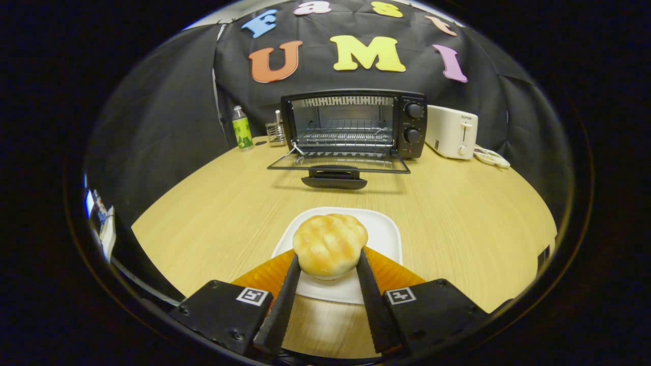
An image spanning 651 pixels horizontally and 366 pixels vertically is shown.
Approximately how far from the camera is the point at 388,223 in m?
0.20

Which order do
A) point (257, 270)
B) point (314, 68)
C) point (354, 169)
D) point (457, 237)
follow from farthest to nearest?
point (314, 68) > point (354, 169) > point (457, 237) > point (257, 270)

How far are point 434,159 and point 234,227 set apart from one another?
0.49 m

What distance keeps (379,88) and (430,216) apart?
0.70m

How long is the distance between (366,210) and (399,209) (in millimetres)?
54

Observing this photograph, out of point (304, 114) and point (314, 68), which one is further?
point (314, 68)

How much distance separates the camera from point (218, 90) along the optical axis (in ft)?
2.03

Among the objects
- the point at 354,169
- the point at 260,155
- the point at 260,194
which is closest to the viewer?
the point at 354,169

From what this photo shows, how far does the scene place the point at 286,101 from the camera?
0.33 meters

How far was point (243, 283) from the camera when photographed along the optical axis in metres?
0.08

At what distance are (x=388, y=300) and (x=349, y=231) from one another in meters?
0.08

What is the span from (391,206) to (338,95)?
0.28 metres

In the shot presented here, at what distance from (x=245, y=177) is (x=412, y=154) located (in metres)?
0.41

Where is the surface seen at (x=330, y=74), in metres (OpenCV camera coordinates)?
(0.001, -0.603, 0.599)

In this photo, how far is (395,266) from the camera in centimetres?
10.2

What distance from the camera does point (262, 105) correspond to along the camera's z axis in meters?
0.70

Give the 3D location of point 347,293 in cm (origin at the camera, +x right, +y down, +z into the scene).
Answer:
(1.7, 12.3, 12.7)

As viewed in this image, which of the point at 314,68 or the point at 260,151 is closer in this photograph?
the point at 260,151

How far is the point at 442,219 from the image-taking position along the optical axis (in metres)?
0.20

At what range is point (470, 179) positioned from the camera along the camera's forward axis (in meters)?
0.28

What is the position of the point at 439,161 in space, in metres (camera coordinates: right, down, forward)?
(0.293, -0.072, 0.362)

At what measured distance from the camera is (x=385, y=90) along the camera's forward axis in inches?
10.83

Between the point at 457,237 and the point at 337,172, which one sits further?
the point at 337,172
